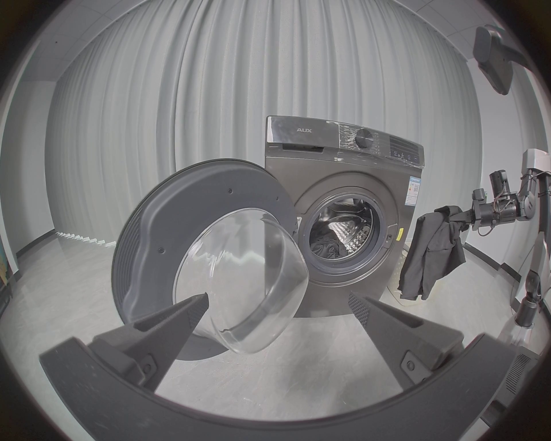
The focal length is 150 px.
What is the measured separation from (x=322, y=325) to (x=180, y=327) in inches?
30.86

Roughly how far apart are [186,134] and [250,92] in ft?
1.645

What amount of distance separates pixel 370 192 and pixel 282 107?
77.4cm

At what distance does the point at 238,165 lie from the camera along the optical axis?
0.764ft

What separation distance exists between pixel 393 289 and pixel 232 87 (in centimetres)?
164.6

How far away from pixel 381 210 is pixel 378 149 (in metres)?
0.215

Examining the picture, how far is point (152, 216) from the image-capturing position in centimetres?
14.5

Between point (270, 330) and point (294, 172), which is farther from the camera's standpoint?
point (294, 172)

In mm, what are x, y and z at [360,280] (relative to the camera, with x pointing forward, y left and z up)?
(571, -375, -266)

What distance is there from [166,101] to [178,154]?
0.410m

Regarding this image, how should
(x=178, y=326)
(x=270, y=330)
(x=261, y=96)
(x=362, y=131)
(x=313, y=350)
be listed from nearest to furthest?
1. (x=178, y=326)
2. (x=270, y=330)
3. (x=362, y=131)
4. (x=313, y=350)
5. (x=261, y=96)

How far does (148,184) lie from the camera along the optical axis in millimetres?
908

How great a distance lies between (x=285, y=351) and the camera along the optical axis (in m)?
0.501

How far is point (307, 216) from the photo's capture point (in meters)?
0.489

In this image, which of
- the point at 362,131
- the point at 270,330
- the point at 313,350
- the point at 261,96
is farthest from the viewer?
the point at 261,96

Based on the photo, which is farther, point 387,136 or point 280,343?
point 280,343

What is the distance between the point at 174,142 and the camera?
81.7 centimetres

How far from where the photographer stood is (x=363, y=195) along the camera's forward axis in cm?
45.7

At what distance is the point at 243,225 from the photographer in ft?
0.881

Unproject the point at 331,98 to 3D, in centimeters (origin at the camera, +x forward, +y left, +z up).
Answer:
(75.4, -35.8, 77.4)

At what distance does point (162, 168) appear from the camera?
87.0cm

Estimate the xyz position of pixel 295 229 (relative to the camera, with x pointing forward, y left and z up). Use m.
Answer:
(0.440, -0.060, -0.030)

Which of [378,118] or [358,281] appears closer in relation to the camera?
[358,281]
